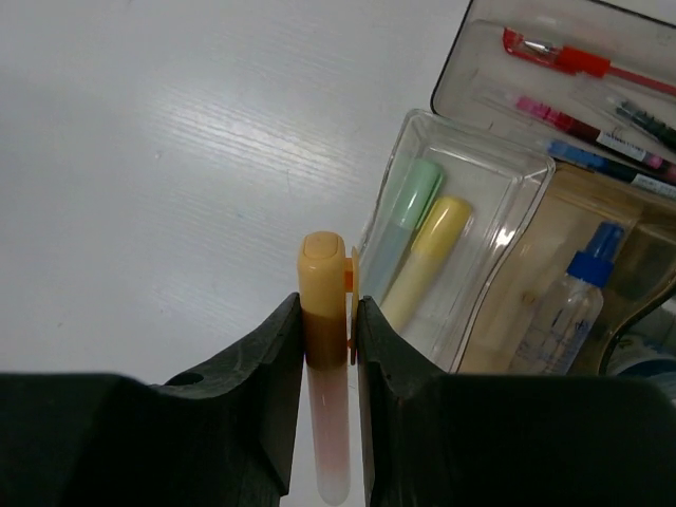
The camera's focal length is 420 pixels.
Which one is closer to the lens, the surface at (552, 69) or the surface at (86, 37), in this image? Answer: The surface at (552, 69)
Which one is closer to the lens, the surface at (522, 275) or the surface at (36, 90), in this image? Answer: The surface at (522, 275)
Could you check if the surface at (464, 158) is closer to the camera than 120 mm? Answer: No
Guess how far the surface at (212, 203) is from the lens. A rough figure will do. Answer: 313 mm
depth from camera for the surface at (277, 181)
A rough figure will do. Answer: 302 mm
